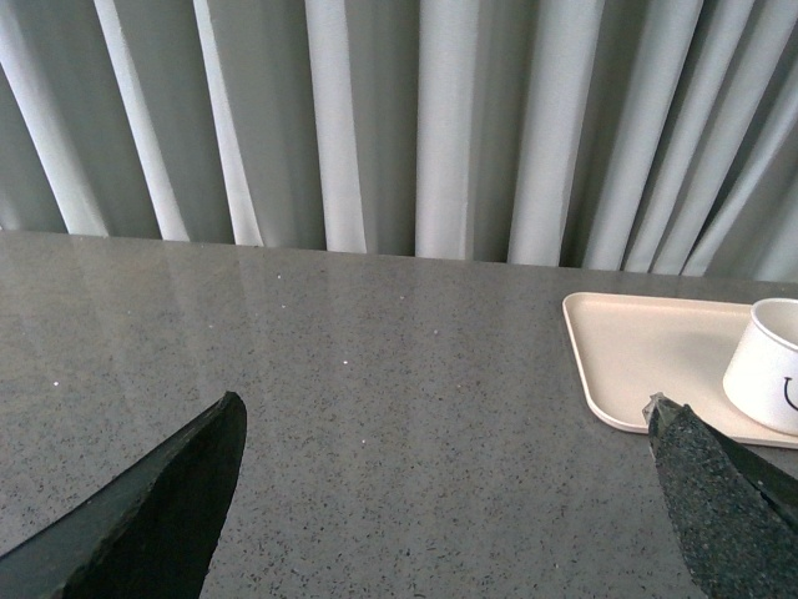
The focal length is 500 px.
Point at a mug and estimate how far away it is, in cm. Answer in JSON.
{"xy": [761, 381], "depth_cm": 40.2}
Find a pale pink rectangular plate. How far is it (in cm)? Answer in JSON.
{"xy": [641, 346], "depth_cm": 53.0}
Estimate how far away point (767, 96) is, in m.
0.551
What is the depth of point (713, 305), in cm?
58.9
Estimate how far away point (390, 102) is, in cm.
62.5
